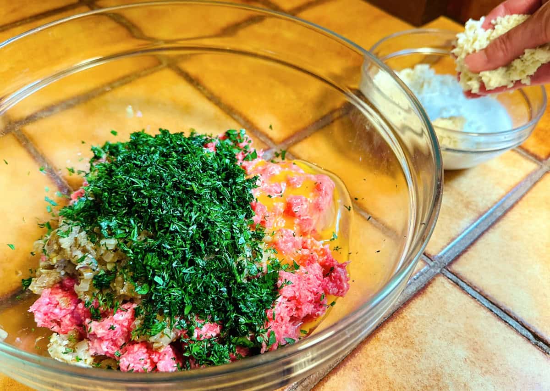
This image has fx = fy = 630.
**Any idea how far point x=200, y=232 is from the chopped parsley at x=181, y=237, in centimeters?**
1.1

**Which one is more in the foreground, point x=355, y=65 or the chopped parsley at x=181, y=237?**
chopped parsley at x=181, y=237

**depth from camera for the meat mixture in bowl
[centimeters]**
32.8

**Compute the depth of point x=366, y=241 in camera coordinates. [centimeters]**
38.0

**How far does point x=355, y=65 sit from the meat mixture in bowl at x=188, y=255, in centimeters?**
17.3

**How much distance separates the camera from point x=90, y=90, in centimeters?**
44.1

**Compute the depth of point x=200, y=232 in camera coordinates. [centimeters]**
33.6

